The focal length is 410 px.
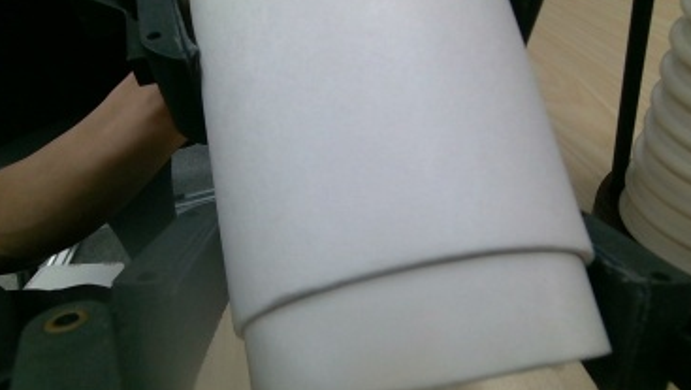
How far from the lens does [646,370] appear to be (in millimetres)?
62

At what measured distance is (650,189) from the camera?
159 millimetres

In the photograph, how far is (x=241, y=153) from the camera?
6.2 cm

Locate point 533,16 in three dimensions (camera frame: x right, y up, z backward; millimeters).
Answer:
(50, 48, -109)

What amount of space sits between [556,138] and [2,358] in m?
0.35

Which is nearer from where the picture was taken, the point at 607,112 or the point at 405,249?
the point at 405,249

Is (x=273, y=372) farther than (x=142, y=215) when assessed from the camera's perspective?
No

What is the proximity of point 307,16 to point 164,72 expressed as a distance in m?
0.04

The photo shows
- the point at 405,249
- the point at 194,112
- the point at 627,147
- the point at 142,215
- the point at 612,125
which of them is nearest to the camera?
the point at 405,249

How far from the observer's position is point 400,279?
0.05 meters

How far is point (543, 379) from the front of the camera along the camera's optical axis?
0.15m

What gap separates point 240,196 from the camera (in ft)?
0.20

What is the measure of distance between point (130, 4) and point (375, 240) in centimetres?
9.6

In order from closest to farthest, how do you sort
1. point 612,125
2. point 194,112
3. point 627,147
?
point 194,112 < point 627,147 < point 612,125

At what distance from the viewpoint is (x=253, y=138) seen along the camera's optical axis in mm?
60

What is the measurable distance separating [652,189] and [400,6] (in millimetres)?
150

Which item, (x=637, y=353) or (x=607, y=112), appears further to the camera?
(x=607, y=112)

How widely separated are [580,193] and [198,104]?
206 millimetres

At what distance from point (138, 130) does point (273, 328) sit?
0.741ft

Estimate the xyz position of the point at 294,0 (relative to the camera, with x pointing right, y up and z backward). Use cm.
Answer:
(-0.8, 3.0, -6.3)

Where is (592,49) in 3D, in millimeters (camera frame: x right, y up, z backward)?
(200, 118, -333)

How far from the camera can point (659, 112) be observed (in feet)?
0.49

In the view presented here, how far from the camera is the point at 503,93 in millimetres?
61
